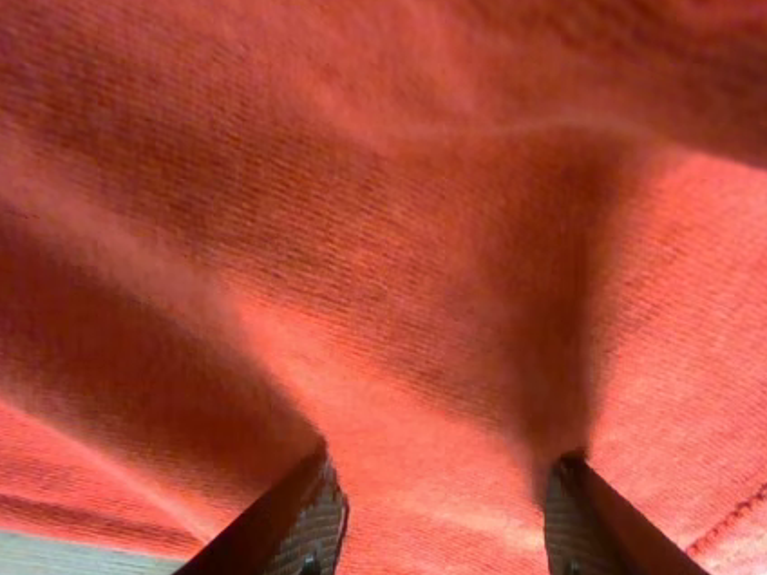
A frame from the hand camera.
Question: The gripper should point straight at the shirt at x=445, y=183. How far must it move in each in-plane direction, in inches? Answer in a sentence.
Answer: Translate 0.0 inches to the right and 2.0 inches up.

Question: I'd like the distance from the camera to the shirt at x=445, y=183. I need it in inches. Tell me briefly.
Answer: 2.7 inches from the camera.

